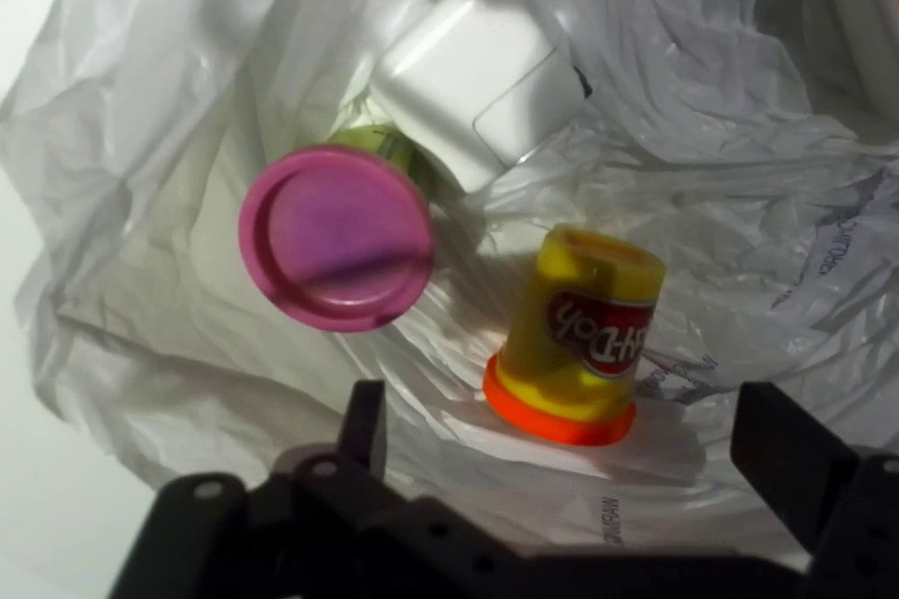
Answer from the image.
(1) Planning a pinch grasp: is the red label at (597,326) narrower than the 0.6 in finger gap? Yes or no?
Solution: No
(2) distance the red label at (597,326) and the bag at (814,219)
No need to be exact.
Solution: Roughly 3 in.
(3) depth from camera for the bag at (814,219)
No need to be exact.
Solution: It's roughly 8 in from the lens.
